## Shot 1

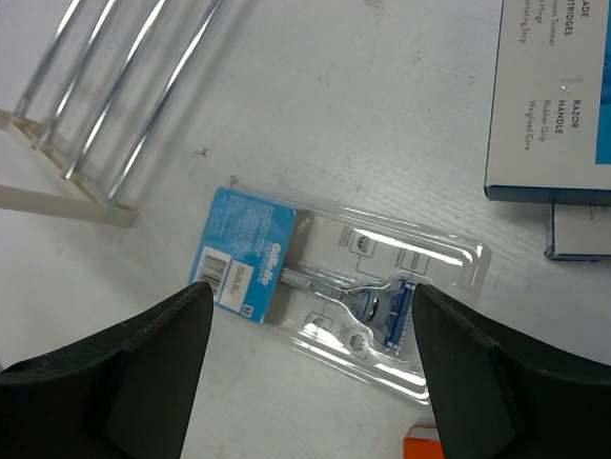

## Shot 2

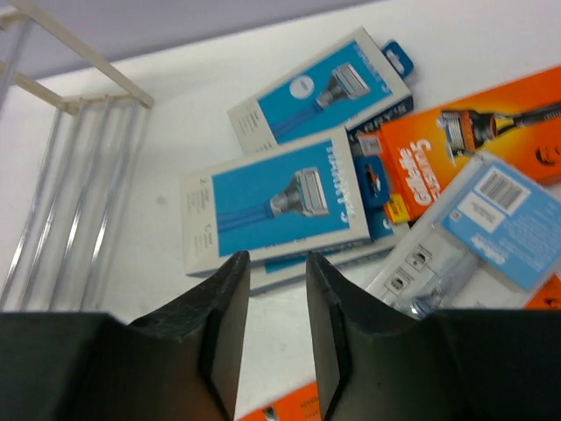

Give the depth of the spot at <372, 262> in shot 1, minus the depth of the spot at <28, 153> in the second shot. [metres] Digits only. -0.367
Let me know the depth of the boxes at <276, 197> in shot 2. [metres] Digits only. 0.338
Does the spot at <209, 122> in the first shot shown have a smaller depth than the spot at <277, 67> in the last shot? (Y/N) Y
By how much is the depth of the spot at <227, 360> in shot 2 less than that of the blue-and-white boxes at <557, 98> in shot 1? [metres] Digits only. 0.084
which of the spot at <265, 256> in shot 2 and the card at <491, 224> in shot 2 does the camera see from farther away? spot at <265, 256> in shot 2
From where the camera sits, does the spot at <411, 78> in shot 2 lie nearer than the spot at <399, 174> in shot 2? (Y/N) N
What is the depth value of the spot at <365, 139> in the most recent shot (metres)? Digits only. 0.345
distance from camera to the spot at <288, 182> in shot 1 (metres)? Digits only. 0.301
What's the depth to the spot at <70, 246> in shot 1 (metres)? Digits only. 0.398
